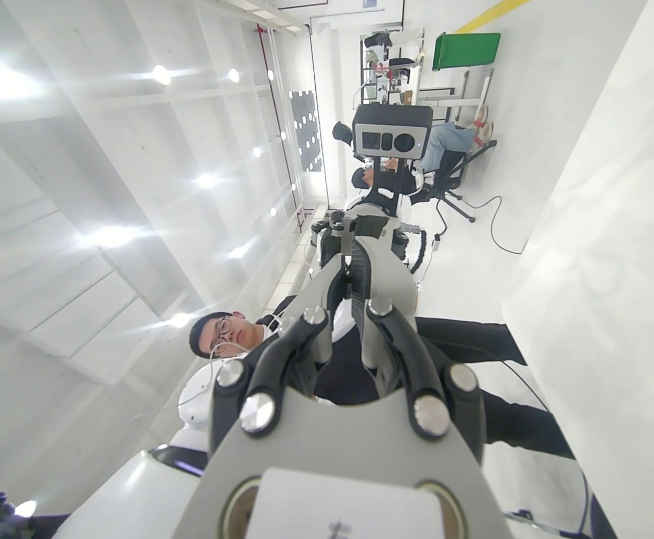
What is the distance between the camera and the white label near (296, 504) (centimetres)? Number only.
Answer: 4.4
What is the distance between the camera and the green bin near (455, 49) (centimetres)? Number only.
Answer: 184.2
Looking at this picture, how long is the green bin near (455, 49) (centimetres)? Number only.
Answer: 49.1
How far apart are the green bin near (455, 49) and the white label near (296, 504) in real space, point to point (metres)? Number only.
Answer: 2.620
